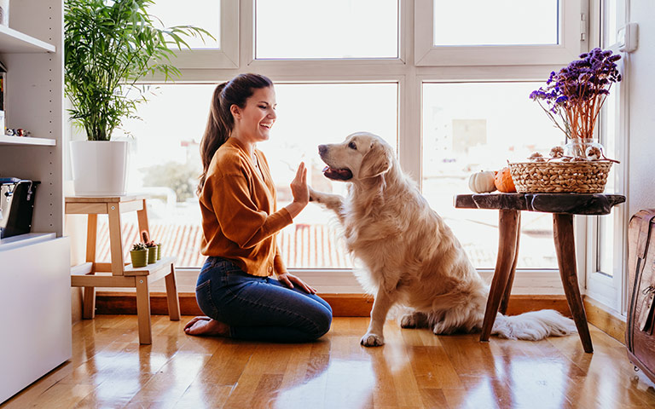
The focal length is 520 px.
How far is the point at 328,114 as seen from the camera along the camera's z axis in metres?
2.87

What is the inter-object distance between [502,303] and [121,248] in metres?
1.78

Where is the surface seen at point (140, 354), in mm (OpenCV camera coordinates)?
(-754, 603, 2100)

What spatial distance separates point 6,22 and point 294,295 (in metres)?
1.50

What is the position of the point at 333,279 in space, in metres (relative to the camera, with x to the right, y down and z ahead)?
(0.03, 0.41, 2.82)

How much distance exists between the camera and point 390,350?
2.18 meters

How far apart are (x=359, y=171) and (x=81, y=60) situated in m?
1.30

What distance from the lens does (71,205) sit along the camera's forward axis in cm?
227

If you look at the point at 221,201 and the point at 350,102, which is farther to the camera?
the point at 350,102

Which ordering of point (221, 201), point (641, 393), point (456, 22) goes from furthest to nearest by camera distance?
1. point (456, 22)
2. point (221, 201)
3. point (641, 393)

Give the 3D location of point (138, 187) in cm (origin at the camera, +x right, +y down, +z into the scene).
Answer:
(-107, -9, 294)

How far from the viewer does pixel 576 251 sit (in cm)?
276

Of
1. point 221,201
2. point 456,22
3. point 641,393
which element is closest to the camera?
point 641,393

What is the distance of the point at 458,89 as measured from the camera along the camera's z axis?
2816 millimetres

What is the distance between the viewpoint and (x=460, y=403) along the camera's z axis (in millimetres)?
1621

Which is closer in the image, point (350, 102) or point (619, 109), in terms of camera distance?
point (619, 109)

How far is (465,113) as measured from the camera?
2830 mm

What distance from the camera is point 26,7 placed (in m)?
1.97

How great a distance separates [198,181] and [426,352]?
1362 millimetres

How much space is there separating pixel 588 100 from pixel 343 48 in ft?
4.09

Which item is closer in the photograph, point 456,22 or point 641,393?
point 641,393

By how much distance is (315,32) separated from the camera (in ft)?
9.20

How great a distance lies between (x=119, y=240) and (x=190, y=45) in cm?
116
